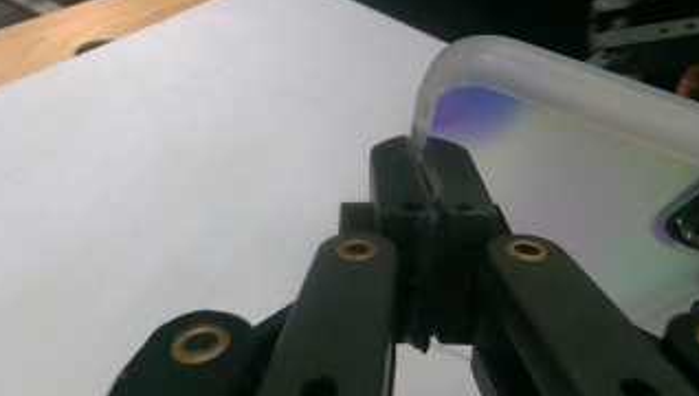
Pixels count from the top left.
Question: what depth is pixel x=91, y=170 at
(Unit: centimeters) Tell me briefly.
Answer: Estimated at 32.8 centimetres.

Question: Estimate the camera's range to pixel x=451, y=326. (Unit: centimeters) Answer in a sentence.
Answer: It's about 9.1 centimetres away.

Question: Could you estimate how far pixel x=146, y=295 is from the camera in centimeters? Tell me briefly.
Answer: Depth: 27.0 centimetres.

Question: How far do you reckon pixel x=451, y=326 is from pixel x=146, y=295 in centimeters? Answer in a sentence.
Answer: The distance is about 22.4 centimetres.

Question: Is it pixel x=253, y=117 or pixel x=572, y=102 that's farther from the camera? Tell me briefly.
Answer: Probably pixel x=253, y=117.

